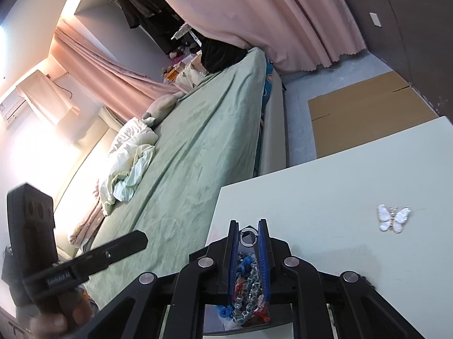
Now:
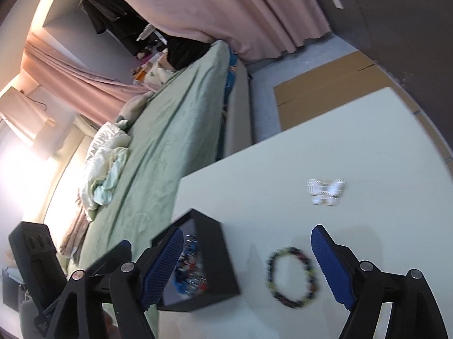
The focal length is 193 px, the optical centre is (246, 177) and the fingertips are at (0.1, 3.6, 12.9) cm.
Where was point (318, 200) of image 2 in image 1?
[386, 226]
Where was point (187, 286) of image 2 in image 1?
[233, 310]
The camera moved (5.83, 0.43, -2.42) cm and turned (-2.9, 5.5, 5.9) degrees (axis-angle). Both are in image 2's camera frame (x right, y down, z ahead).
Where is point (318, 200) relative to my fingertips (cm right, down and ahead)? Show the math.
In image 1: (386, 226)
Lens distortion: too large to triangulate
Depth ~ 20.7 cm
Right of the camera ~ 8.2 cm
Down from the camera ~ 2.6 cm
From the fingertips = (right, down, depth) - fingertips = (8.2, 2.6, 20.7) - (0.1, 3.6, 12.9) = (8.1, -1.0, 7.8) cm
Between the fingers? no
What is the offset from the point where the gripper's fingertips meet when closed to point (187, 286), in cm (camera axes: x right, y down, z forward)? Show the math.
In image 1: (233, 310)
Lens distortion: too large to triangulate
Depth ~ 21.1 cm
Right of the camera ~ -7.5 cm
Down from the camera ~ 14.0 cm
From the fingertips = (right, down, depth) - fingertips = (-7.5, 14.0, 21.1) - (0.1, 3.6, 12.9) = (-7.6, 10.4, 8.2) cm
Between the fingers? no
